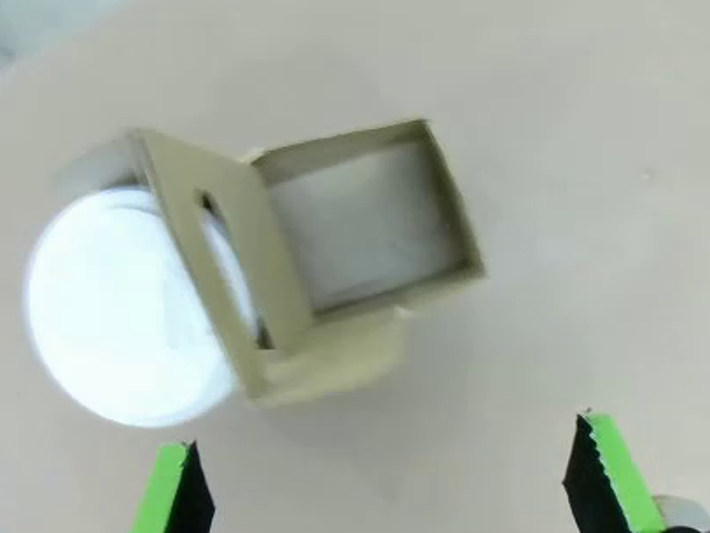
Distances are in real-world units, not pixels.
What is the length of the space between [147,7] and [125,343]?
0.895 ft

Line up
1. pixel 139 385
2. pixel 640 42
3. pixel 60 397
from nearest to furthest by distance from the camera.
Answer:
pixel 139 385
pixel 640 42
pixel 60 397

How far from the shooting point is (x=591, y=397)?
37.5 centimetres

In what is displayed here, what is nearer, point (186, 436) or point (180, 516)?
point (180, 516)

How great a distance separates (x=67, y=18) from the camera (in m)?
1.298

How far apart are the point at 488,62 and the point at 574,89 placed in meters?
0.057

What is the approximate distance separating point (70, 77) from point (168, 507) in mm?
375

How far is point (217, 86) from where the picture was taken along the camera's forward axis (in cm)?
38.9

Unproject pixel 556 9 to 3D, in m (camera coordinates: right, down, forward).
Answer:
(0.129, -0.165, 0.370)

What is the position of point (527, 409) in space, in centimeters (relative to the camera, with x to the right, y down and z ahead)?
(10.7, 8.9, 37.9)

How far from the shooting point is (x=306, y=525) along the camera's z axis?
391 mm

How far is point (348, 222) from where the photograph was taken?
38.4 cm

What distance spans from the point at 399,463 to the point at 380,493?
0.024 metres

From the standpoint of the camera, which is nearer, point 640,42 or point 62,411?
point 640,42

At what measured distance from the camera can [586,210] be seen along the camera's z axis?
1.222 feet

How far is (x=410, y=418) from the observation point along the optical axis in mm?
384

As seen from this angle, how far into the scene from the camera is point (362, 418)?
0.387 meters
